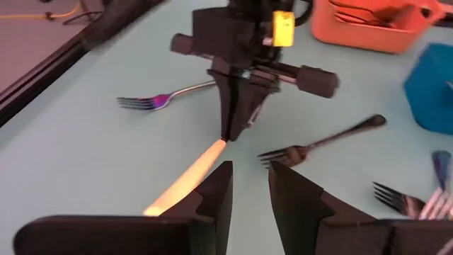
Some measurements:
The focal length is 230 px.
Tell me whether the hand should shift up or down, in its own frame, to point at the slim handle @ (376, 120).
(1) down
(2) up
1
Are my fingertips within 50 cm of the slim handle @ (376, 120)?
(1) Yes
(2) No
1
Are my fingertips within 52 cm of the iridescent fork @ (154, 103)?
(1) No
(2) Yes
2
